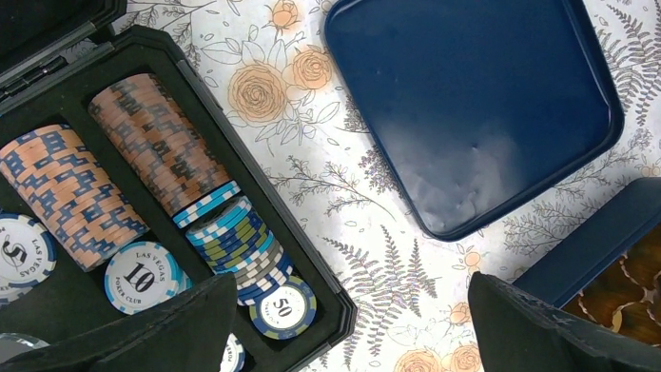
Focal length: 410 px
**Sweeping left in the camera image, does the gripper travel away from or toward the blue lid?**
away from

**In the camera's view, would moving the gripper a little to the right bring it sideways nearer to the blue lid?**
yes

